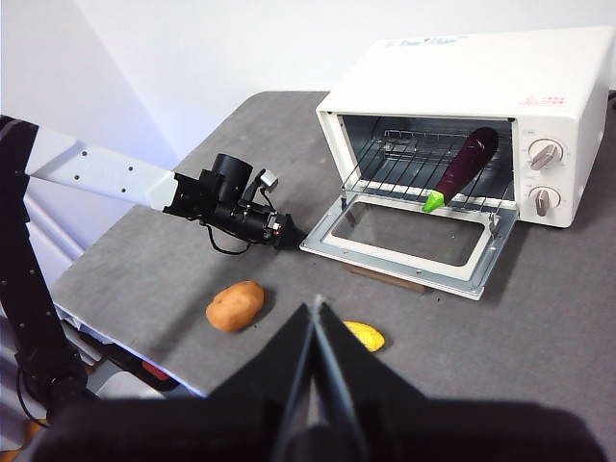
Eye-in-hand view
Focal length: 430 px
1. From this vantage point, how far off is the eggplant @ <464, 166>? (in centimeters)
about 60.6 centimeters
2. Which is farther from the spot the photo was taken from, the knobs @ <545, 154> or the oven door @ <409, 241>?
the oven door
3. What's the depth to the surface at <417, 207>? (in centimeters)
about 69.0 centimeters
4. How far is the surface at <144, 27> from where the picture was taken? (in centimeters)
about 133.2 centimeters
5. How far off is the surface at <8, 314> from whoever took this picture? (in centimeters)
about 53.5 centimeters
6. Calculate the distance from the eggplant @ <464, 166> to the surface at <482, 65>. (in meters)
about 0.137 meters
